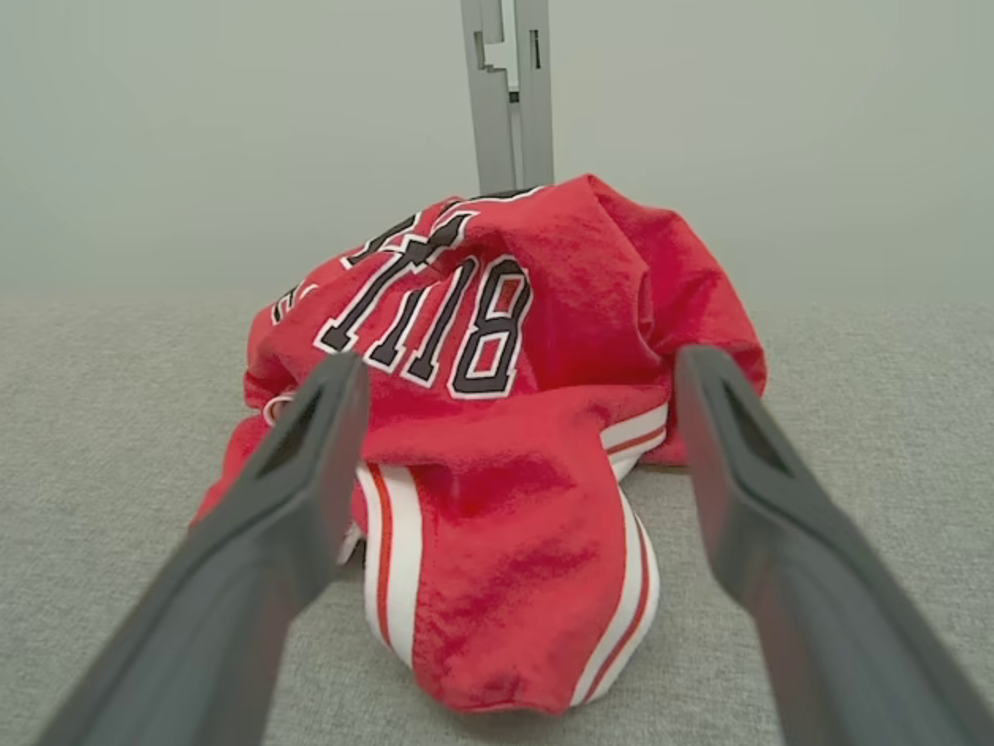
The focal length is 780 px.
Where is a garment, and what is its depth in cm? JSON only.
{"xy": [518, 308], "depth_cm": 31.1}
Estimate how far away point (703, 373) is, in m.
0.10
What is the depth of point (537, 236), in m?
0.29
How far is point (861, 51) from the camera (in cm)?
67.5
